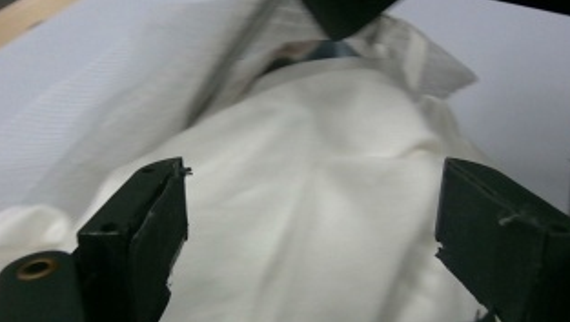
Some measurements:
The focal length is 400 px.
Which is closer: the point at (99, 286), the point at (496, 150)?
Answer: point at (99, 286)
What's the camera's distance to the point at (70, 13)? Give it in inches. Leave out the unit.
Answer: 16.3
From where this photo was taken, how far away is the point at (15, 113)? Give it in inches. Leave out the unit.
Answer: 12.7
Find the depth of the point at (518, 235). Give it in inches. Leave out the unit.
Answer: 2.8
